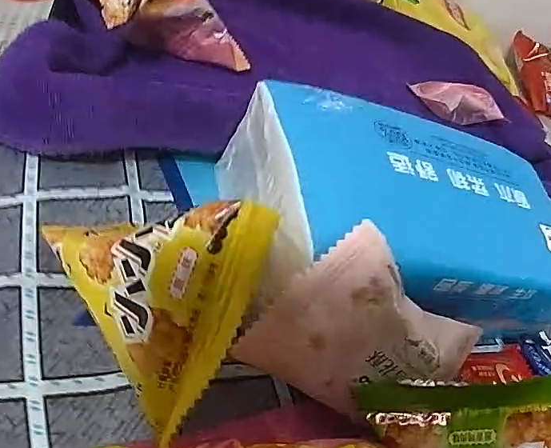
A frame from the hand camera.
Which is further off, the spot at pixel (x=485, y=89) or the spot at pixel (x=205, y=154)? The spot at pixel (x=485, y=89).
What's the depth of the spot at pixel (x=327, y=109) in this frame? 17.6 cm.
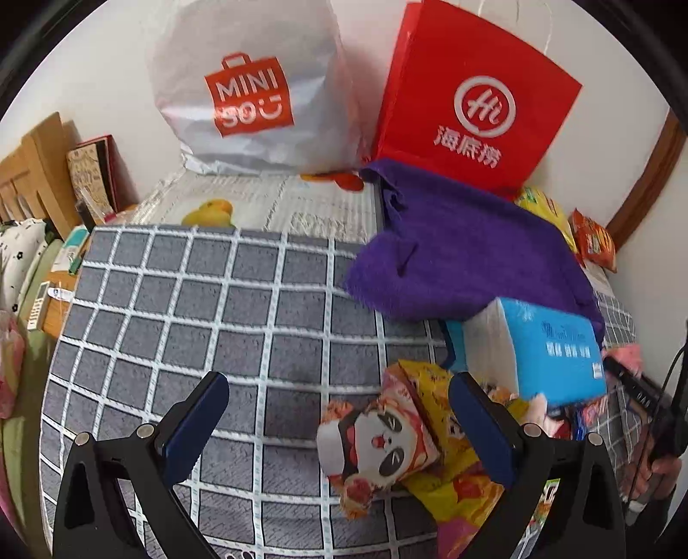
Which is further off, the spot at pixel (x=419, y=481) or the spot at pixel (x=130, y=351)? The spot at pixel (x=130, y=351).
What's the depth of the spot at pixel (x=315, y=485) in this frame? 13.5 cm.
